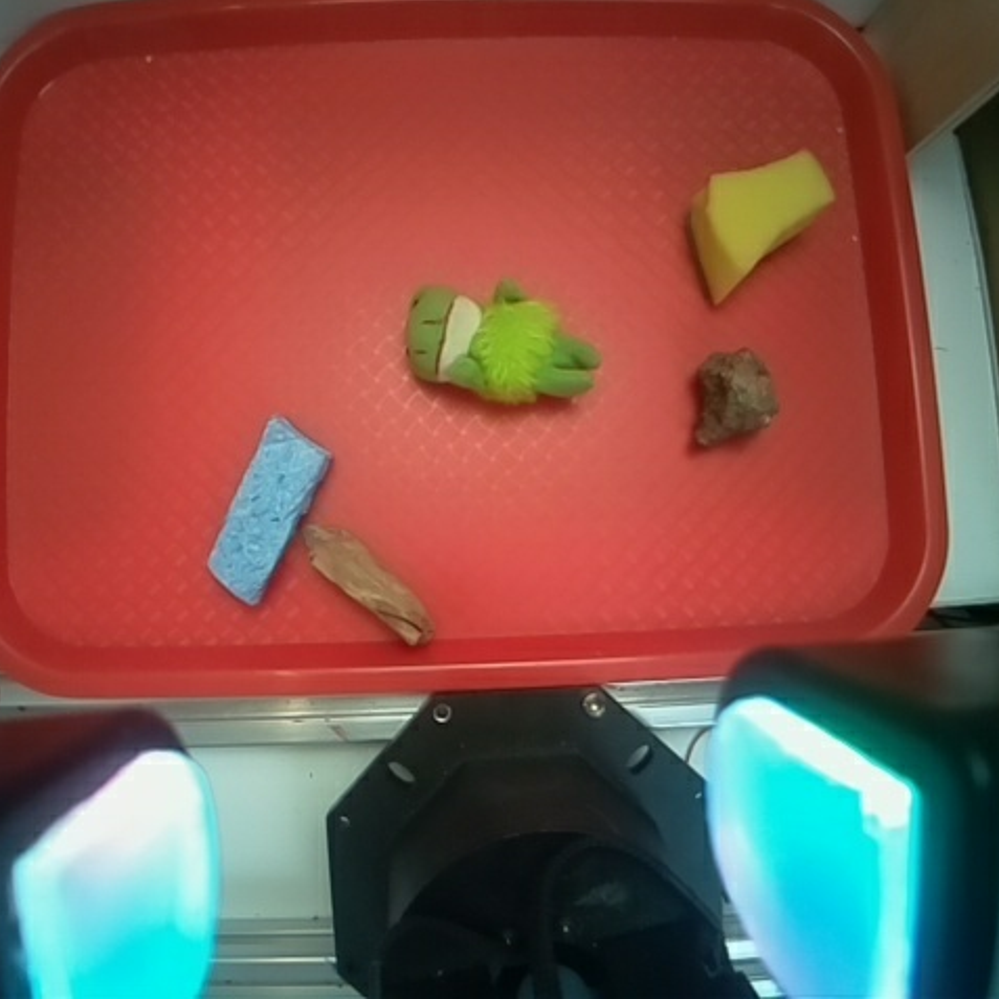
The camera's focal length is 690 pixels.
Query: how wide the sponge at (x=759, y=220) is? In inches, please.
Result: Probably around 1.5 inches.
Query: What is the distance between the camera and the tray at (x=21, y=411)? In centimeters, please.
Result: It's roughly 27.6 centimeters from the lens.
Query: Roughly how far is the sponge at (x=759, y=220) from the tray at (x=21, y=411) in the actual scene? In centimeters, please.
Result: 30.8 centimeters
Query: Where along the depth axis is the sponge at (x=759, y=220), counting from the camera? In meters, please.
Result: 0.267 meters.
